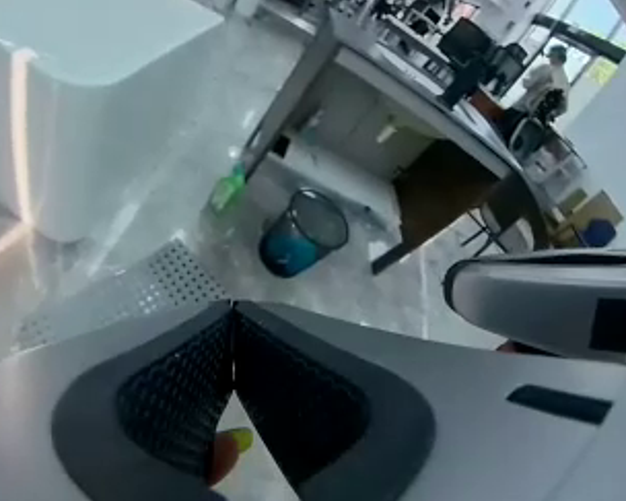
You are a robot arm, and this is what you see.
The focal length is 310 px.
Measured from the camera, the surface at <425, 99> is 85.2 centimeters away.
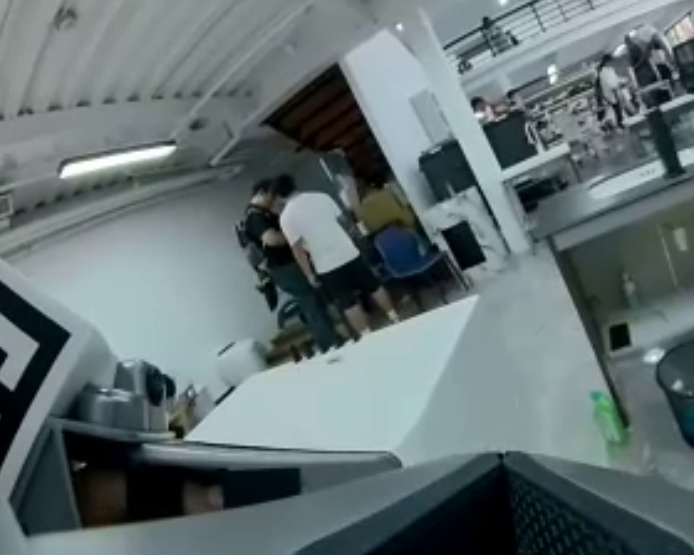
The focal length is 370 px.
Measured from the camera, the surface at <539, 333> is 190.8 centimeters away.
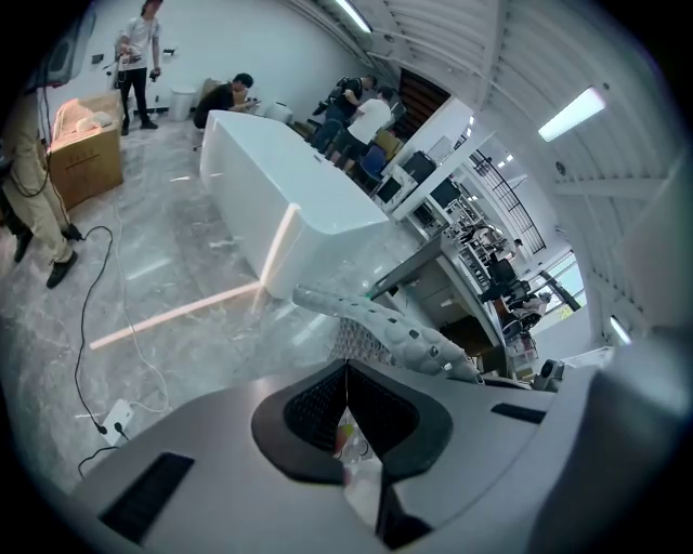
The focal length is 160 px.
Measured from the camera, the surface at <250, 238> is 83.7 centimeters away.
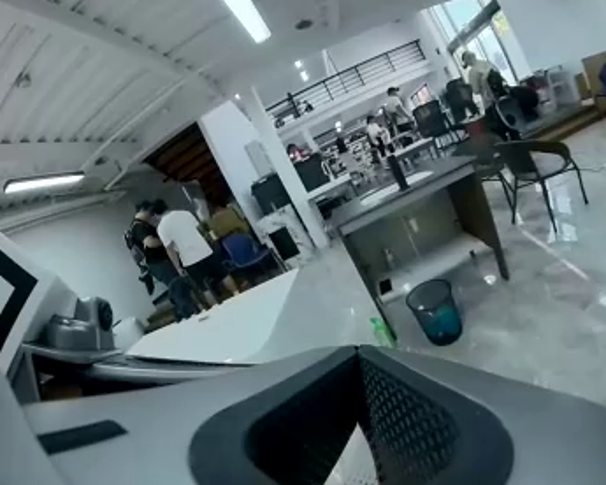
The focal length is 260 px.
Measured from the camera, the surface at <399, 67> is 407.7 centimeters away.
